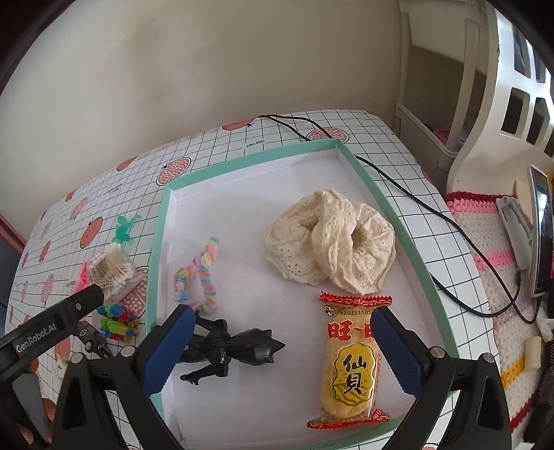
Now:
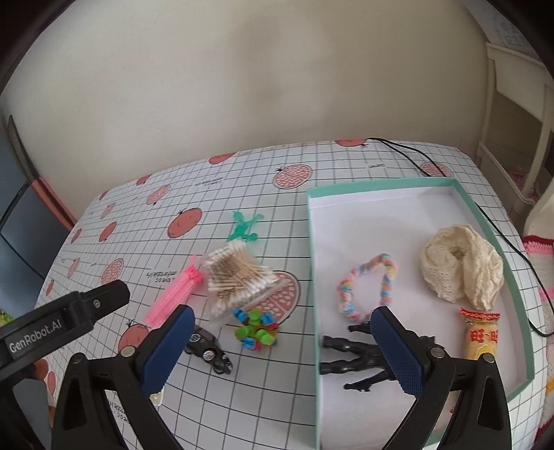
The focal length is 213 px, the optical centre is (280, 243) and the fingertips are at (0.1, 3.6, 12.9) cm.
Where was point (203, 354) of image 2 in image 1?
[85, 346]
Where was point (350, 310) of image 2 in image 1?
[183, 299]
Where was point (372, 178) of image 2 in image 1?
[245, 156]
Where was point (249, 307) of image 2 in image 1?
[117, 302]
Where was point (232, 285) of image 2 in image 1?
[103, 284]
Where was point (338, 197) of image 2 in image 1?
[202, 184]
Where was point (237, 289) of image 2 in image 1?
[106, 287]
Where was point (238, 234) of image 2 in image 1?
[116, 237]
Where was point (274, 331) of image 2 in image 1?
[132, 322]
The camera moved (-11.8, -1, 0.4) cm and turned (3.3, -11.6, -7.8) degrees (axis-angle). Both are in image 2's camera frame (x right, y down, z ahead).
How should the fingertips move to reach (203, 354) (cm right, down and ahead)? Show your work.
Match in image 1: (85, 346)
Lens distortion: too large to triangulate
Estimated depth: about 16.3 cm
Right of the camera: about -6.9 cm
Down from the camera: about 9.9 cm
From the fingertips = (right, down, depth) - fingertips = (-6.9, 9.9, 16.3) - (0.1, 3.6, 12.9) = (-7.0, 6.3, 3.4) cm
If I closed now, would that point be between the fingertips? no
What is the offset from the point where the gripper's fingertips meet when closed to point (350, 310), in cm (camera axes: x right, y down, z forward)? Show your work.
Match in image 1: (183, 299)
Lens distortion: too large to triangulate
Estimated depth: about 17.5 cm
Right of the camera: about 6.2 cm
Down from the camera: about 5.9 cm
From the fingertips = (right, down, depth) - fingertips = (6.2, 5.9, 17.5) - (0.1, 3.6, 12.9) = (6.1, 2.3, 4.6) cm
If I closed now, would that point be between the fingertips? no
